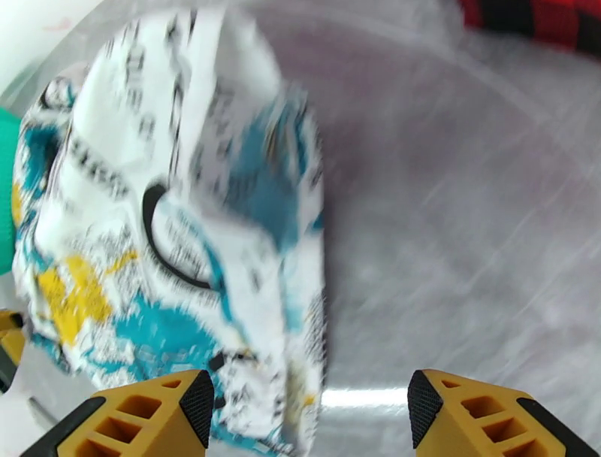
Which way and how far, horizontally and vertically, to line the fingers up with the plaid garment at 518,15 (cm)? Round it. Return JSON. Positive means right and up.
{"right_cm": 12, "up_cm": 14}
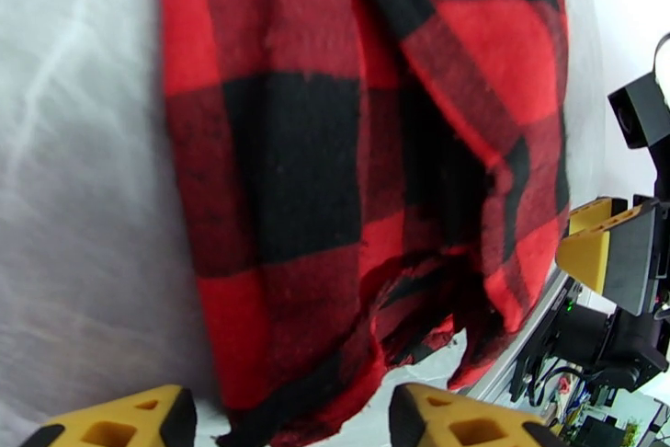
Which way and how far, horizontally and vertically, to line the fingers up with the plaid garment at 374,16 (cm)? Round it. Return JSON. Count right and up as positive.
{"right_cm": 2, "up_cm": 9}
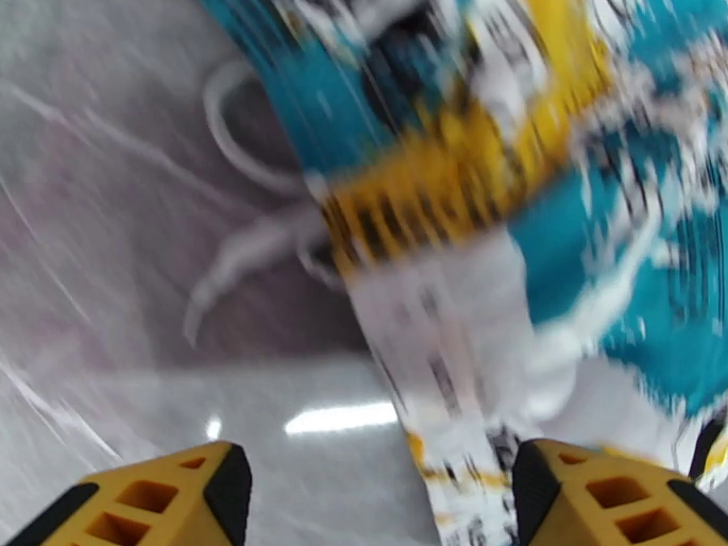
Which way and how far, horizontally and vertically, to line the fingers up with the cloth at 591,197 (cm)? Round it. Return JSON. Use signs: + is right and up.
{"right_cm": 5, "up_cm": 5}
